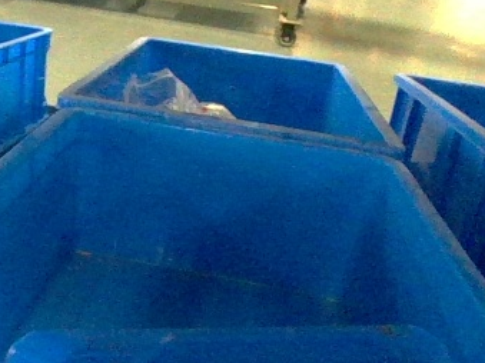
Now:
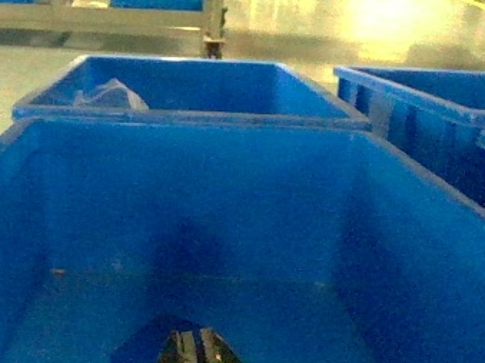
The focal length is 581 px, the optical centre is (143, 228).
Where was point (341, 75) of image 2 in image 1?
[400, 84]
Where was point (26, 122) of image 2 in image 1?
[67, 113]
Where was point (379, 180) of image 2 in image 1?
[393, 213]
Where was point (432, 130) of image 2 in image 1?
[472, 162]
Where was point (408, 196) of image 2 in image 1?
[413, 236]
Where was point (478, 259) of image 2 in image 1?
[454, 313]
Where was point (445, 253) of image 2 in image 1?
[431, 300]
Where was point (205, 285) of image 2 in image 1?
[218, 285]
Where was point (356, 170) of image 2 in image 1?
[377, 197]
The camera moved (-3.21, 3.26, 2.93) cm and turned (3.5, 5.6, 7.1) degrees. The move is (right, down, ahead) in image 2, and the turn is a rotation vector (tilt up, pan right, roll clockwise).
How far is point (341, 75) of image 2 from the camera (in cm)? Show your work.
Match in image 1: (400, 84)
Lens distortion: small
With the camera's turn undone = (400, 84) rotated by (-3.5, -5.6, -7.1) degrees = (315, 100)
Disparity in x = 315 − 341 = -26 px
Pixels from centre = 315 − 143 = 172 px
Depth = (focal length × move right − pixels from centre × move ahead) ÷ disparity = (581 × (-3.21) − 172 × 2.93) ÷ (-26) = (-1865.01 − 503.96) ÷ (-26) = -2368.97 ÷ (-26) = 91.1 cm
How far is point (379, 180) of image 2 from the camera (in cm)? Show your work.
Match in image 1: (393, 213)
Lens distortion: small
With the camera's turn undone = (393, 213) rotated by (-3.5, -5.6, -7.1) degrees = (327, 222)
Disparity in x = 327 − 379 = -52 px
Pixels from centre = 327 − 143 = 184 px
Depth = (focal length × move right − pixels from centre × move ahead) ÷ disparity = (581 × (-3.21) − 184 × 2.93) ÷ (-52) = (-1865.01 − 539.12) ÷ (-52) = -2404.13 ÷ (-52) = 46.2 cm
